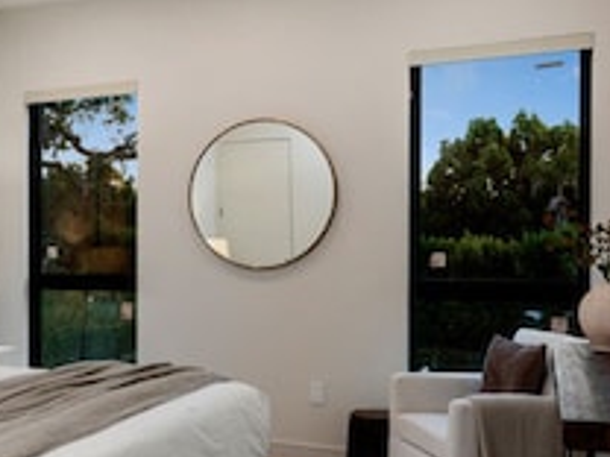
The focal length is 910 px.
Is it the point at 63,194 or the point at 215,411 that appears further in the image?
the point at 63,194

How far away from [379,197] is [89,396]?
8.24 ft

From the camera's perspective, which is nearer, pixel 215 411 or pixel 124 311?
pixel 215 411

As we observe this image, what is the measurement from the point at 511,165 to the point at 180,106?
1.82 meters

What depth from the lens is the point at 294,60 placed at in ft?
17.3

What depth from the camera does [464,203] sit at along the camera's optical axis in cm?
514

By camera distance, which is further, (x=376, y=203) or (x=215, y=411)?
(x=376, y=203)

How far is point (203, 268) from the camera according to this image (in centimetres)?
538

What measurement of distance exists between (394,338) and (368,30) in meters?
1.64

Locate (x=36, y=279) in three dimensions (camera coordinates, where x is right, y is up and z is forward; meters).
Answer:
(-1.74, -0.32, 5.74)

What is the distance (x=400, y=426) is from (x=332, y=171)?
147cm

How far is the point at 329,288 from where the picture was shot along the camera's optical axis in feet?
17.0

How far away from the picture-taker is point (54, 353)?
573 centimetres

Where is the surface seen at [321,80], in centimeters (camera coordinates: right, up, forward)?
(5, 80, 524)

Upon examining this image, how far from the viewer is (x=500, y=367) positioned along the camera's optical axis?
4.37 m

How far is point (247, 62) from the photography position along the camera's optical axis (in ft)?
17.5

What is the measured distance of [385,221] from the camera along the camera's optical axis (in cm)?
514

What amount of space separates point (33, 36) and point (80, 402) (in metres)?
3.46

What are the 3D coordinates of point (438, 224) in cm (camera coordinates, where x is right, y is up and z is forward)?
(66, 1, 517)

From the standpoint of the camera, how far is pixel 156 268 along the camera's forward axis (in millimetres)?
5460

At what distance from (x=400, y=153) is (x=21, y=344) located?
8.58 feet
